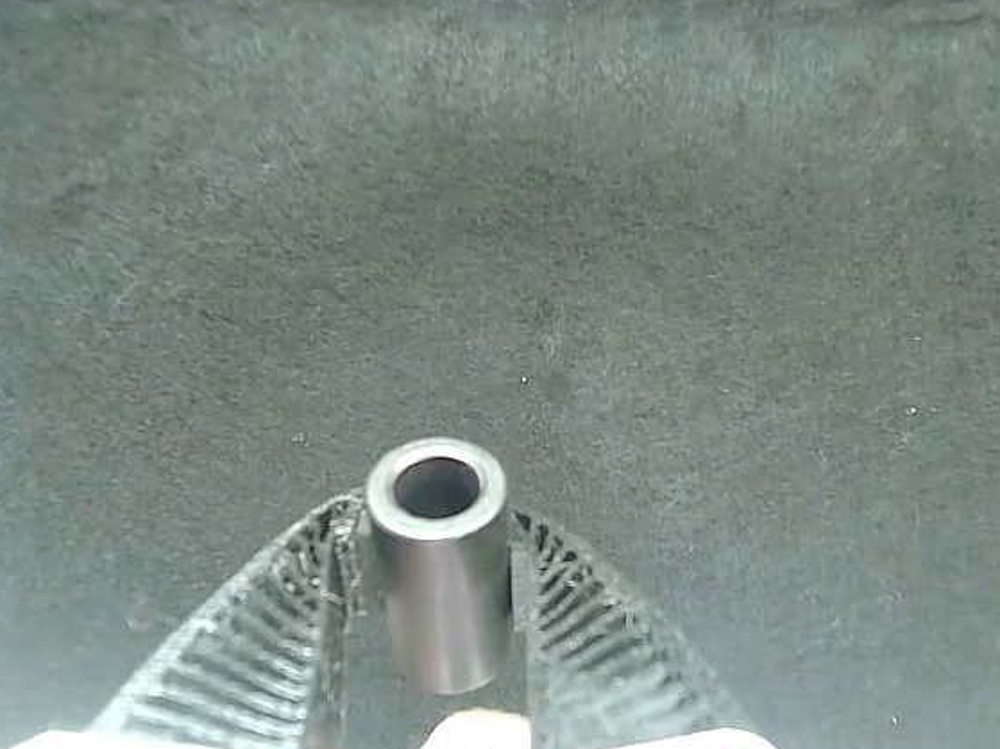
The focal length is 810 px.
Prompt: How much distance separates the camera from the dark metal sleeve?
1) 7.7 cm
2) 11.7 cm
Response: 2

Prompt: For a 3 cm opening, is the dark metal sleeve narrow enough?
1) No
2) Yes
Response: 2

